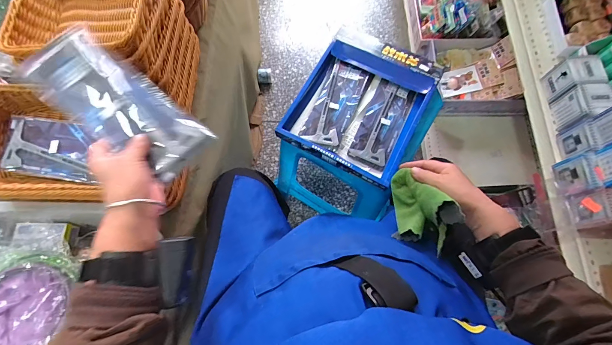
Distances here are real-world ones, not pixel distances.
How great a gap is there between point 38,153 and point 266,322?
0.467 m

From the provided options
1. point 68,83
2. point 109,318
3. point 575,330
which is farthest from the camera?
point 68,83

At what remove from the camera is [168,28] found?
1.930ft

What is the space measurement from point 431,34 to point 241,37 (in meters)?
0.690

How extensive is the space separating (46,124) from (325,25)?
122.8cm

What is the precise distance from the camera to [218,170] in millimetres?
797

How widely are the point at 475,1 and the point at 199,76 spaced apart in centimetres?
106.4

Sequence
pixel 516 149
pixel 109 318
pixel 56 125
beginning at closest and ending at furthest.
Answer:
pixel 109 318 < pixel 56 125 < pixel 516 149

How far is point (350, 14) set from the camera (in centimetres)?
149.1

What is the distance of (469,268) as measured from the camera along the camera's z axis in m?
0.439

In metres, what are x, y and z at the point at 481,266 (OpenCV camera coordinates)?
(0.245, 0.131, 0.429)

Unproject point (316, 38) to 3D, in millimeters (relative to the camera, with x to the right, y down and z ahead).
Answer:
(48, -611, 1405)

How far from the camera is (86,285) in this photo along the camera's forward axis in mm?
289

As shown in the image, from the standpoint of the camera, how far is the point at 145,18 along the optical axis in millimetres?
523

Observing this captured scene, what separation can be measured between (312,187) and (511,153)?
0.671 metres

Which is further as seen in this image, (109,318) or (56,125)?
(56,125)

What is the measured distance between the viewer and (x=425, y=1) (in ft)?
4.040

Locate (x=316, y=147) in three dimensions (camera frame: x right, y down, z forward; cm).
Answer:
(2.3, -5.2, 63.8)

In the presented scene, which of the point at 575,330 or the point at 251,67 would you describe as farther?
the point at 251,67

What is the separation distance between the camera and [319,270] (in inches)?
13.64

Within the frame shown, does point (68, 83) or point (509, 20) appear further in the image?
point (509, 20)

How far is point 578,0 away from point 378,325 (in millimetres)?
845

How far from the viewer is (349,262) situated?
1.132 feet
